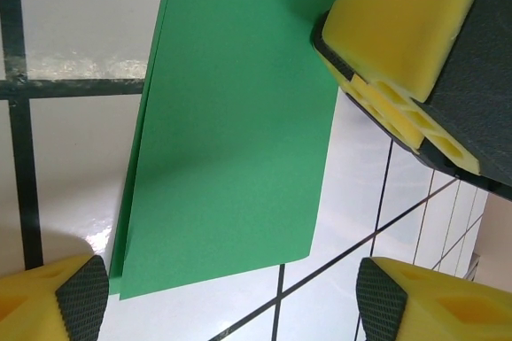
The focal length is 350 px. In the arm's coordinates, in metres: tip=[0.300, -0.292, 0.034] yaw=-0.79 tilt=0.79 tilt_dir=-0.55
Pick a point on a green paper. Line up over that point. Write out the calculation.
Green paper: at (241, 94)
Spot straight below the gripper: (175, 235)
Gap right in the image ≈ 0.029 m
Gap up in the image ≈ 0.042 m
Image right, in the arm's axes = (cos(yaw), sin(yaw)) = (cos(-0.79), sin(-0.79)) = (0.704, -0.710)
Image up, in the arm's axes = (-sin(yaw), cos(yaw)) = (0.710, 0.704)
Move = gap right · image right + gap up · image up = 0.029 · (0.704, -0.710) + 0.042 · (0.710, 0.704) = (0.050, 0.009) m
Target = tip + move = (0.300, -0.292) + (0.050, 0.009) = (0.350, -0.283) m
Distance to move = √(0.050² + 0.009²) = 0.051 m
Lined up to begin with (within 0.02 m)? 0.051 ≥ 0.02, so no
